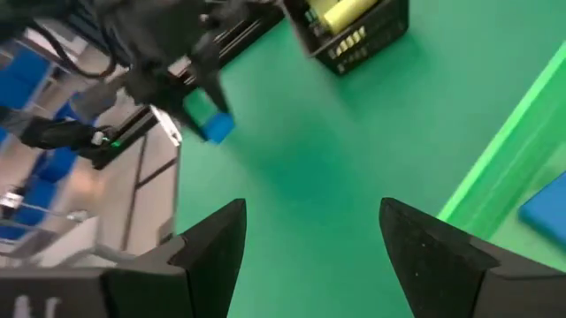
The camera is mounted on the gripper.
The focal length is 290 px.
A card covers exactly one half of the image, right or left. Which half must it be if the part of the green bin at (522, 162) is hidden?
right
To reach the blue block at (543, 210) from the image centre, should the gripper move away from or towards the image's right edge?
towards
